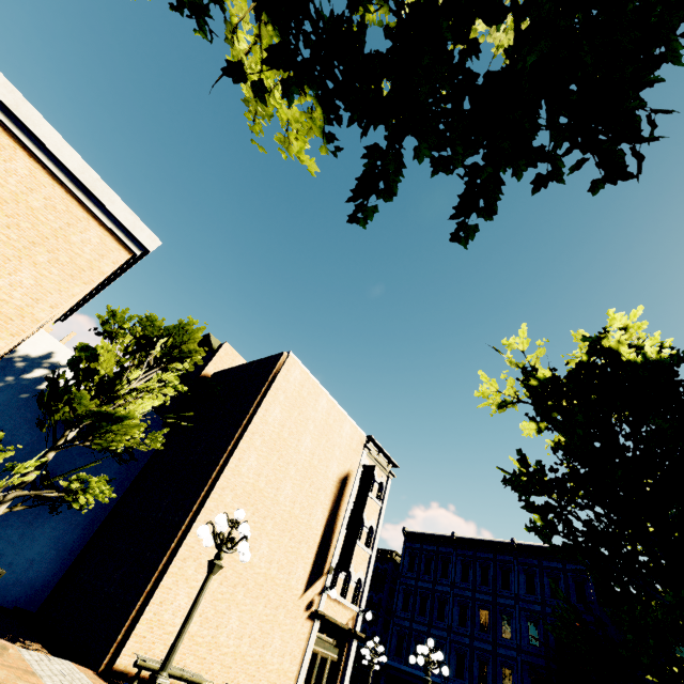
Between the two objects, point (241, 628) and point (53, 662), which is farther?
point (241, 628)

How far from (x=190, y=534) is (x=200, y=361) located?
21.2 feet

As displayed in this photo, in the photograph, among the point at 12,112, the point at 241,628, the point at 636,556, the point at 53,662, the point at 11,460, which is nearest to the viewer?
the point at 636,556

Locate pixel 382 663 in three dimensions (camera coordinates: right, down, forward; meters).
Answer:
(3.19, 25.55, 27.20)

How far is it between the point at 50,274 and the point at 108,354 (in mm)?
2901

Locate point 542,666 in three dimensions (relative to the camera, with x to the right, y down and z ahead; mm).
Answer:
(13229, 21414, 22578)

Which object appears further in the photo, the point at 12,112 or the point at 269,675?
the point at 269,675

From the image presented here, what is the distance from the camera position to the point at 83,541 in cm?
1387

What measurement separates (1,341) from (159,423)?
9602 millimetres

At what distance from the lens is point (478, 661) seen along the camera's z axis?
80.7 ft

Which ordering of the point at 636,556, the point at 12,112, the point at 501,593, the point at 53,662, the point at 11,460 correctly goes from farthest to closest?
1. the point at 501,593
2. the point at 11,460
3. the point at 12,112
4. the point at 53,662
5. the point at 636,556

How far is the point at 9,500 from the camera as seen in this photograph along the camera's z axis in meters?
9.74

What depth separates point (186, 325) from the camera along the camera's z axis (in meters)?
14.0

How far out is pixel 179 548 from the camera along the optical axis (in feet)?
35.4

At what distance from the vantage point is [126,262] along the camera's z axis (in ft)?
39.4

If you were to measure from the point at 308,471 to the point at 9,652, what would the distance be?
10.1m

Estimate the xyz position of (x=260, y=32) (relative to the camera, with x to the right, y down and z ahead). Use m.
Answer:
(-0.57, -2.17, 2.40)

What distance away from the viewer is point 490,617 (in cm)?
2597

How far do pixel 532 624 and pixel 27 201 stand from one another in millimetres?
36110

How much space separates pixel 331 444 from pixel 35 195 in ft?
48.2

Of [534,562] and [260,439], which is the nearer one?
[260,439]

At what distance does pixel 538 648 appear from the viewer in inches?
920

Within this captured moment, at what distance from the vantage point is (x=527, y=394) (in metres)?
9.67
